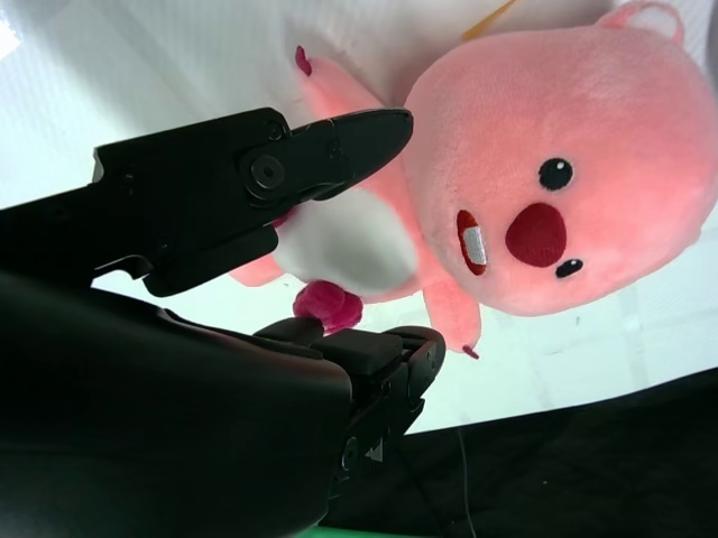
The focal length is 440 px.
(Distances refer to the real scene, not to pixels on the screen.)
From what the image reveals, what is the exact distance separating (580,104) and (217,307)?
27.4 centimetres

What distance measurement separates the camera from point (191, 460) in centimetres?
6.2

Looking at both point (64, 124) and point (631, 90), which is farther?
point (64, 124)

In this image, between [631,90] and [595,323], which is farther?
[595,323]

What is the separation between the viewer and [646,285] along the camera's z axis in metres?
0.30

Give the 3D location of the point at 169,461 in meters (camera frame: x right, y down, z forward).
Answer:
(-0.026, 0.026, 0.060)

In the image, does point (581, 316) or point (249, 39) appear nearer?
point (249, 39)

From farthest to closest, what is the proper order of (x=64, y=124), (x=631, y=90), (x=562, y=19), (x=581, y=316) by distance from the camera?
(x=581, y=316)
(x=64, y=124)
(x=562, y=19)
(x=631, y=90)

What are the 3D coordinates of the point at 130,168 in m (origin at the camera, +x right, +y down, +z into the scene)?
(-0.038, -0.017, 0.071)

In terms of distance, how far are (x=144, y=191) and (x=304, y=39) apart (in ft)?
0.49

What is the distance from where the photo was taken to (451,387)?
40.8 centimetres

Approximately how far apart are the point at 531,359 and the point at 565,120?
273 mm

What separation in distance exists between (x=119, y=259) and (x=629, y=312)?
344mm

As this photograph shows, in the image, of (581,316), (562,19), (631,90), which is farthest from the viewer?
(581,316)

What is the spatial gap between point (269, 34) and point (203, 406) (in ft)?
0.59

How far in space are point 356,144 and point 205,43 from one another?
0.14 m

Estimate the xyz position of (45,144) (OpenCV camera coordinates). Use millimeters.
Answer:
(-169, -69, 234)

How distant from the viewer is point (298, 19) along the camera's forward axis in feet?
0.61

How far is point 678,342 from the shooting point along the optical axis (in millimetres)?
347

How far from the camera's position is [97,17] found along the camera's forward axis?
0.617ft

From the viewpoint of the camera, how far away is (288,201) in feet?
0.31

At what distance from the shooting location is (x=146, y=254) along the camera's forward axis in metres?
0.07

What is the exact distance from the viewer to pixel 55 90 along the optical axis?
0.21 m
